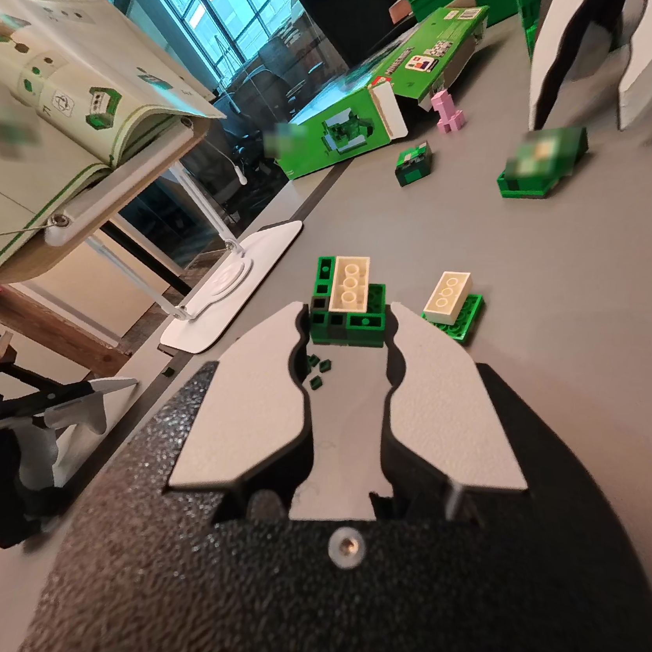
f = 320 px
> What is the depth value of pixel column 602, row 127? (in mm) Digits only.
213
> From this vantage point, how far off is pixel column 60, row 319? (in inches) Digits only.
78.4
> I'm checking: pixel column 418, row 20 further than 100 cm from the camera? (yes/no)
no
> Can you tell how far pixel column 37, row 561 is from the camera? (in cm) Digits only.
28.2
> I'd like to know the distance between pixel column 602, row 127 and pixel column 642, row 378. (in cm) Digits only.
20.3
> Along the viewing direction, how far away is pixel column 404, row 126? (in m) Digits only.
0.393
